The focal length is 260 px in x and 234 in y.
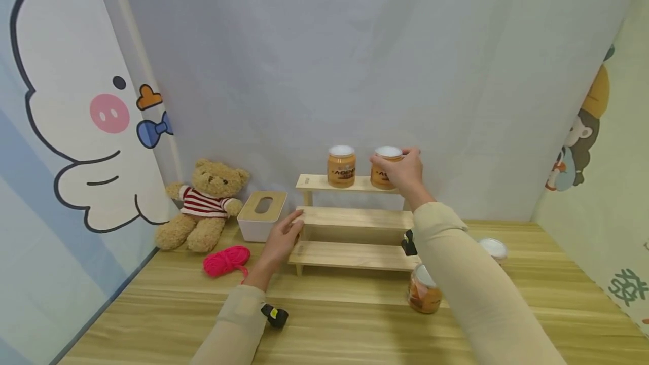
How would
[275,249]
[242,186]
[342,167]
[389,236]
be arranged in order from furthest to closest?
[242,186]
[389,236]
[342,167]
[275,249]

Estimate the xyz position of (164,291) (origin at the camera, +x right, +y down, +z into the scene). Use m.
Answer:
(-0.346, 0.251, 0.543)

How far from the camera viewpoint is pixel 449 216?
386mm

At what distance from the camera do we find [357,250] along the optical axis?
1.917 ft

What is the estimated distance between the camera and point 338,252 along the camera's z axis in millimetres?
577

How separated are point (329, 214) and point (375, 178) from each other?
0.458 feet

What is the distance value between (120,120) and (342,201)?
1.873ft

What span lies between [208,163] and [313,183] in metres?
0.305

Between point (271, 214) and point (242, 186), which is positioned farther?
point (242, 186)

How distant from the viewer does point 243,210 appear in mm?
658

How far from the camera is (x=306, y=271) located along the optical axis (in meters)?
0.579

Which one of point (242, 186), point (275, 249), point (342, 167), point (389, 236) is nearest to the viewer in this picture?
point (275, 249)

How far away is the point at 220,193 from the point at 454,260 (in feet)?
1.934

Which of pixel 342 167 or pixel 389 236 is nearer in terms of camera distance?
pixel 342 167

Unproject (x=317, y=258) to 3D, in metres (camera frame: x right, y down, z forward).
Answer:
(-0.025, 0.179, 0.556)

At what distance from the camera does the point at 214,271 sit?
1.867 feet

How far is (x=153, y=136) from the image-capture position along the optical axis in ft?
2.146

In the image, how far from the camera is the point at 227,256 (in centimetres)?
57.9

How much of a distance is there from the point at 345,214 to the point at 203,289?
1.161 ft

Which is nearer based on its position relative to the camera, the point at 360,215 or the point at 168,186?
the point at 360,215

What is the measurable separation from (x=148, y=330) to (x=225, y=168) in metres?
0.420

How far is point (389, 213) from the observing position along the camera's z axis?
612 mm

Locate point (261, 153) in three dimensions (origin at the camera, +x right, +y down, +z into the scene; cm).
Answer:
(-19.5, -9.6, 74.7)
